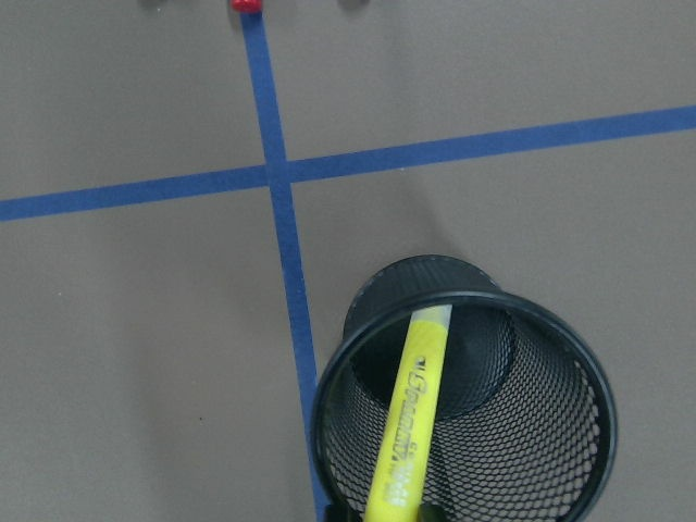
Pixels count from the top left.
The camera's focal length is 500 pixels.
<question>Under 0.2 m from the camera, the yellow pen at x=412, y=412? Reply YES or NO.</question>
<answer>YES</answer>
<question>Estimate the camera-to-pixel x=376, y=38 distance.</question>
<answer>Somewhere near 0.223 m.</answer>
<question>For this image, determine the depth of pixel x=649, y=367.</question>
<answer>0.238 m.</answer>
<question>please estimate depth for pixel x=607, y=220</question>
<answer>Depth: 0.229 m.</answer>
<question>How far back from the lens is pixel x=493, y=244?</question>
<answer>That's 0.234 m.</answer>
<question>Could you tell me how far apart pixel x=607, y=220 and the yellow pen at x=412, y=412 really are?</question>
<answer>Just about 0.133 m.</answer>
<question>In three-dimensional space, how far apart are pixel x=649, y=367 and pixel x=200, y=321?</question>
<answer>It comes to 0.216 m.</answer>
